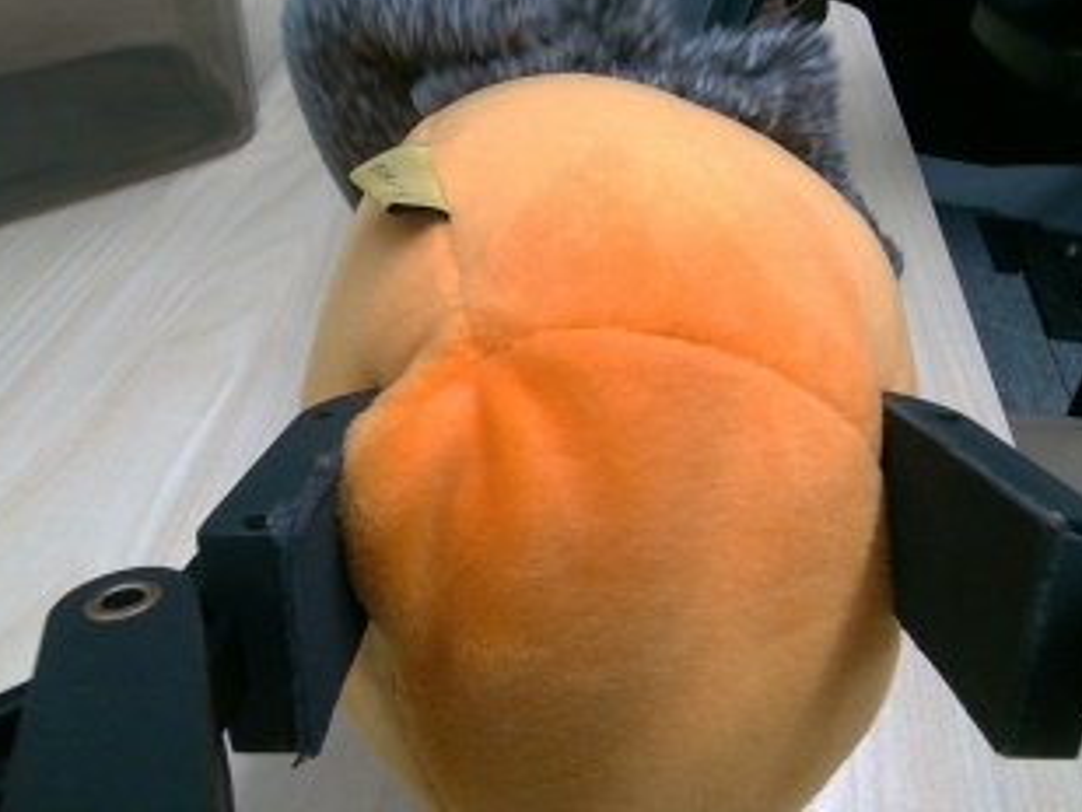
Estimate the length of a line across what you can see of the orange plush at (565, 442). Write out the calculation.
True size ≈ 6.0 cm
Edge pixels: (348, 442), (880, 442)
Apparent size = 880 − 348 = 532 px
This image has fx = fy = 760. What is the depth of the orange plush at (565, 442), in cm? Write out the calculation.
Distance = focal length × true size ÷ apparent size = 760 × 6.0 ÷ 532 = 8.6 cm
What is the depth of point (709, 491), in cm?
7.7
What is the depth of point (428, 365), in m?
0.082
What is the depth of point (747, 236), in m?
0.084
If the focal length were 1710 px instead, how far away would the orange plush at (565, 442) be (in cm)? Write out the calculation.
Distance = focal length × true size ÷ apparent size = 1710 × 6.0 ÷ 532 = 19.3 cm
